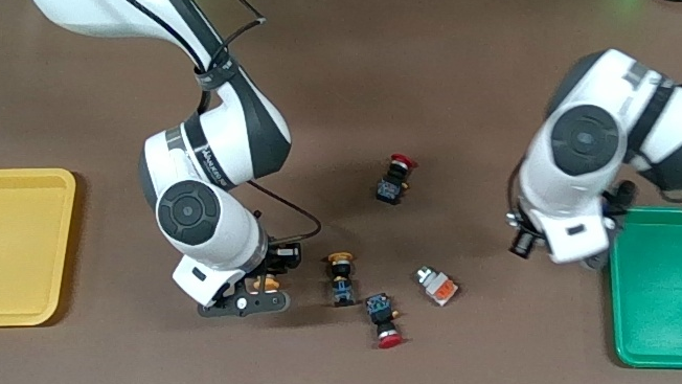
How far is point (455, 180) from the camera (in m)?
1.15
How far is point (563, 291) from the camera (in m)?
1.08
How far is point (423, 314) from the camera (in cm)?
106.7
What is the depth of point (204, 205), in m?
0.74
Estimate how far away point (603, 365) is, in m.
1.04
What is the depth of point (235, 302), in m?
0.90
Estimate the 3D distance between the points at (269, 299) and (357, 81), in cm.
47.8
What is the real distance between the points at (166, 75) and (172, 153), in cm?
50.5
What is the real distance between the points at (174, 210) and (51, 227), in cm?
49.9
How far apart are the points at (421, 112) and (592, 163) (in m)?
0.58
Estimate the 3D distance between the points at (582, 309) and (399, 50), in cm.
55.1
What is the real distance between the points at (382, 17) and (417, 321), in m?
0.56
